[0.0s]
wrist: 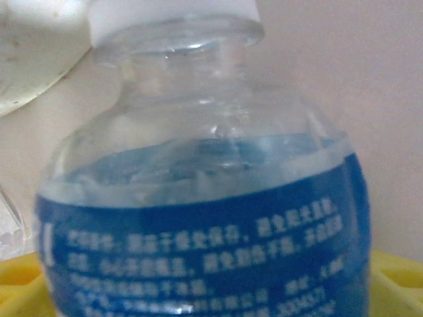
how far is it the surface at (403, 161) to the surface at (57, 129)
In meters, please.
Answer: 0.120
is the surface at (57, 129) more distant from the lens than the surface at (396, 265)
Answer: Yes
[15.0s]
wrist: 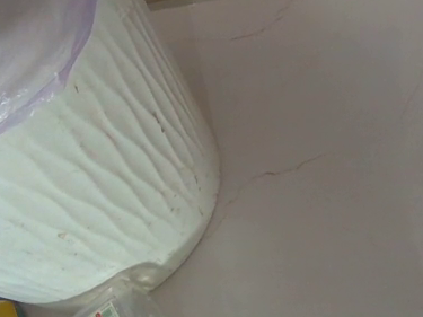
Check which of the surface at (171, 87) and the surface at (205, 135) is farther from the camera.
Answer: surface at (205, 135)
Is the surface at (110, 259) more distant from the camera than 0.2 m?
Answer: Yes
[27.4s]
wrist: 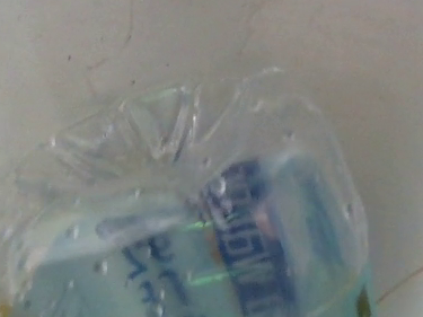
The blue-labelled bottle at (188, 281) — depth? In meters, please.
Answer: 0.072
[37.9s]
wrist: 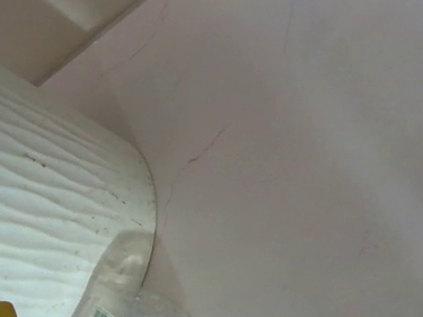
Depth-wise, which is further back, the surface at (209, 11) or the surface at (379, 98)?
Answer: surface at (209, 11)
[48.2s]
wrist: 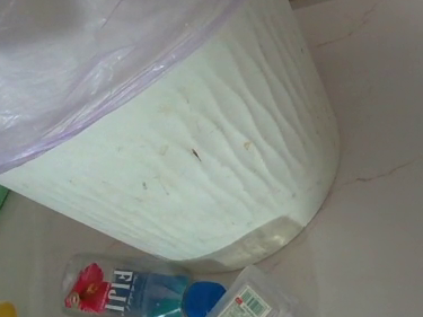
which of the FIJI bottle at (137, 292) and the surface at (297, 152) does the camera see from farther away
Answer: FIJI bottle at (137, 292)
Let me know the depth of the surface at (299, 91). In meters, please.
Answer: 0.291
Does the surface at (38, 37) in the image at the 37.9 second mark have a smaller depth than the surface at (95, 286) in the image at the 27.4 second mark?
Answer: No
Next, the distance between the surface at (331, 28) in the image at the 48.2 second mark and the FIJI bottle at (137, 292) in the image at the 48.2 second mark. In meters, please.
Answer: 0.327
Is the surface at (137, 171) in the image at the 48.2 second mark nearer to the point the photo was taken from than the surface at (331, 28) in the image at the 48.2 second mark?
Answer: Yes
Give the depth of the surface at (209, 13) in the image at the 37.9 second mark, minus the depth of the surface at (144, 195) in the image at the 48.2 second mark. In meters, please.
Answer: 0.178
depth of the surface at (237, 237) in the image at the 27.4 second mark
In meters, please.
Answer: 0.076
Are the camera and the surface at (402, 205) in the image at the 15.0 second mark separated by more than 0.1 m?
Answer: Yes
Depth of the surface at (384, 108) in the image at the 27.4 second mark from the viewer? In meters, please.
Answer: 0.099
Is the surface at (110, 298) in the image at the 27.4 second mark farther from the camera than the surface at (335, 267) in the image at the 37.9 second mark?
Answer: No
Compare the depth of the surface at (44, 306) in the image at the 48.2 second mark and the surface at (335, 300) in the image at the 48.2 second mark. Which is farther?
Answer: surface at (44, 306) in the image at the 48.2 second mark
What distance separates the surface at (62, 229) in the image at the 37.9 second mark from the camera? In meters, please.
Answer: 0.296
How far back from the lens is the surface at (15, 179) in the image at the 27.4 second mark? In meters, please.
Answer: 0.100
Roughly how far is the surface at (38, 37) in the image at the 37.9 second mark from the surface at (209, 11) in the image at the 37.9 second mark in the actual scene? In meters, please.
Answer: 0.266
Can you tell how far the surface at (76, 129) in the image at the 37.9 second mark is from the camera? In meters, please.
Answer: 0.340
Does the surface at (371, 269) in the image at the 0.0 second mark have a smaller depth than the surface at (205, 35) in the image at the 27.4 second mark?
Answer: Yes
